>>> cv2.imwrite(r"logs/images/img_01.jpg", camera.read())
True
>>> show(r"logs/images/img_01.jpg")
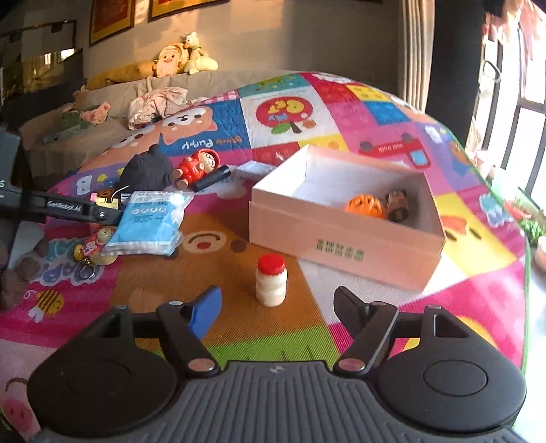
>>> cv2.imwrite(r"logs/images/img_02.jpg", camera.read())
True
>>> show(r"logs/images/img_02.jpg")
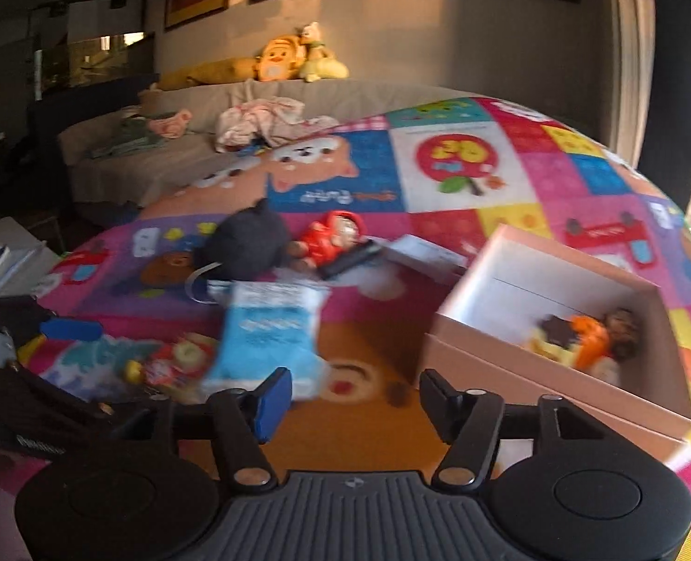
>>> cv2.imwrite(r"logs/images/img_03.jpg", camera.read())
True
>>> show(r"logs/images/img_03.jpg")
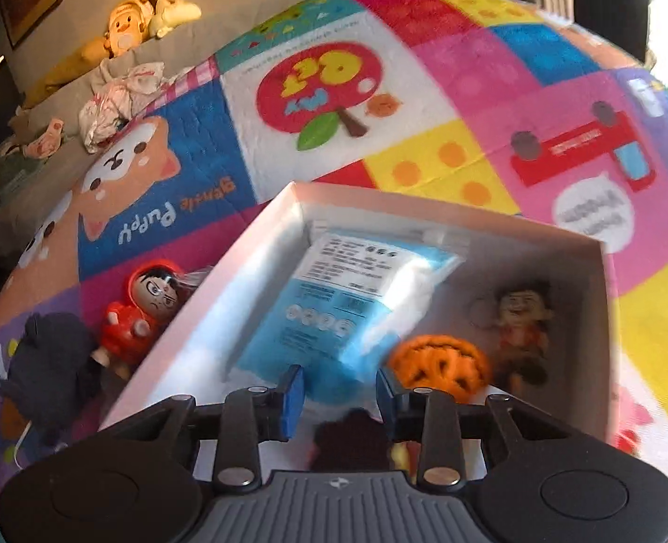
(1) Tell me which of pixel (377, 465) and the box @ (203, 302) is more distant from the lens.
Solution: box @ (203, 302)
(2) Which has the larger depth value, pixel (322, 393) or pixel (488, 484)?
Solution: pixel (322, 393)
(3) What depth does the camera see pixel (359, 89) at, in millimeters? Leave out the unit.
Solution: 305
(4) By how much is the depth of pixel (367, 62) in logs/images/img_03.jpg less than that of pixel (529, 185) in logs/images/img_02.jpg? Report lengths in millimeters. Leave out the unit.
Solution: 142
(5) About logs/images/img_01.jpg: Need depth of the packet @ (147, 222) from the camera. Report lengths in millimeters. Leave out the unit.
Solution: 248
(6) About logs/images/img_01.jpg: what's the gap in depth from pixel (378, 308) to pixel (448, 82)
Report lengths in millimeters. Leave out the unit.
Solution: 716
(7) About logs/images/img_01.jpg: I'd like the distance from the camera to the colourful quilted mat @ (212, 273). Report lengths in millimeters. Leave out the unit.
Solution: 250
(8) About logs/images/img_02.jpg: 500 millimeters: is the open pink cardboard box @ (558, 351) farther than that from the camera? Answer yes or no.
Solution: no
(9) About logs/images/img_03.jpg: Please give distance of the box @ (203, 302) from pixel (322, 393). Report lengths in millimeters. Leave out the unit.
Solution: 75
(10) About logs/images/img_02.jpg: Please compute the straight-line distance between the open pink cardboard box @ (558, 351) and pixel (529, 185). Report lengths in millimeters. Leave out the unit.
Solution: 325
